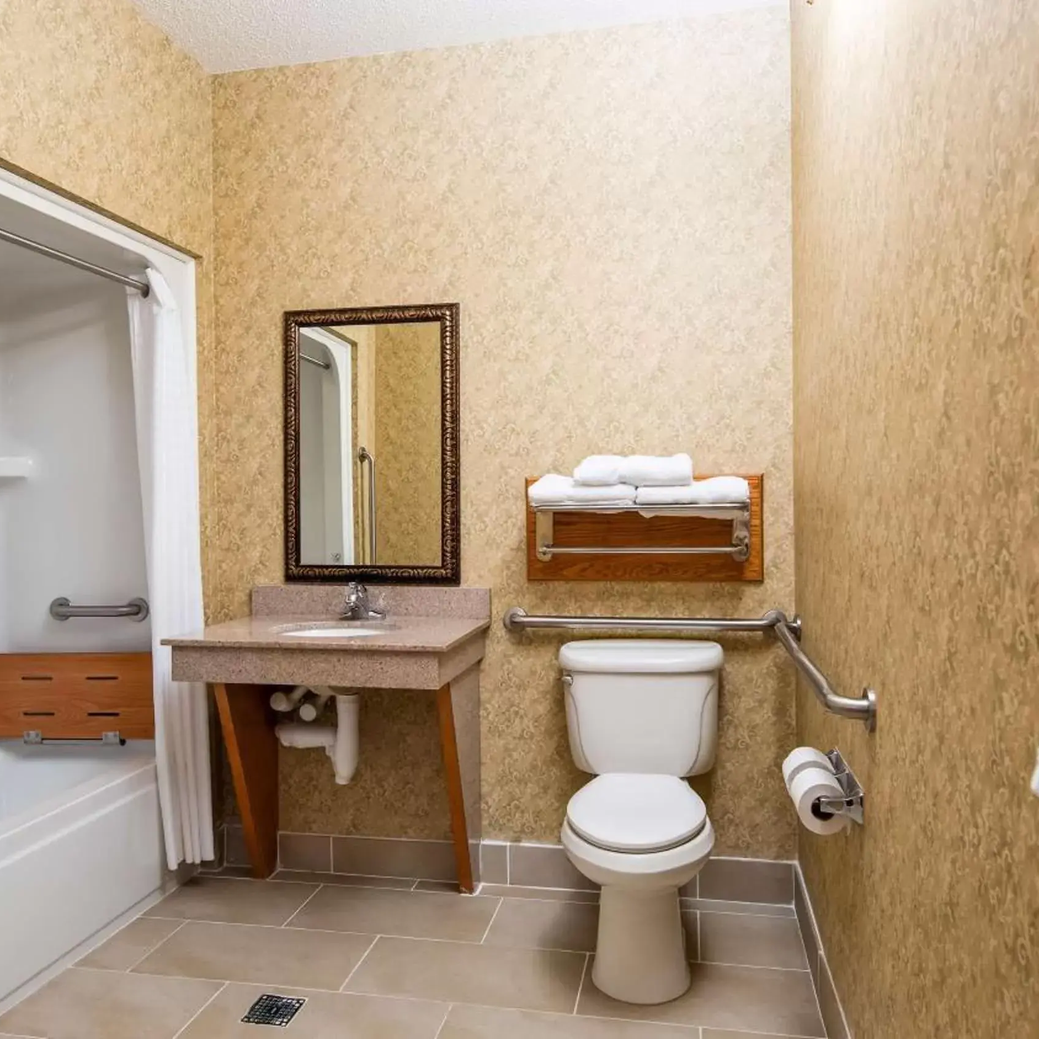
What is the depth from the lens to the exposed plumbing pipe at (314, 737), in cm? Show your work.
Edges: (337, 690), (337, 784)
Actual size parallel to the image plane ≈ 29.4 cm
Size in pixels = 784 - 690 = 94 px
Focal length ≈ 790 px
Depth = focal length × actual size / size in pixels = 790 × 29.4 / 94 = 247.1 cm
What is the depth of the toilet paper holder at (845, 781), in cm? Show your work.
Edges: (830, 750), (830, 818)
Actual size parallel to the image plane ≈ 12.9 cm
Size in pixels = 818 - 750 = 68 px
Depth = focal length × actual size / size in pixels = 790 × 12.9 / 68 = 149.9 cm
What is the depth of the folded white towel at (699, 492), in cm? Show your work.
Edges: (637, 490), (749, 490)
Actual size parallel to the image plane ≈ 31.3 cm
Size in pixels = 749 - 637 = 112 px
Depth = focal length × actual size / size in pixels = 790 × 31.3 / 112 = 220.8 cm
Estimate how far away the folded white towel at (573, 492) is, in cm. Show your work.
Edges: (527, 491), (636, 490)
Actual size parallel to the image plane ≈ 30.8 cm
Size in pixels = √((636 - 527)² + (491 - 490)²) = 109 px
Depth = focal length × actual size / size in pixels = 790 × 30.8 / 109 = 223.2 cm
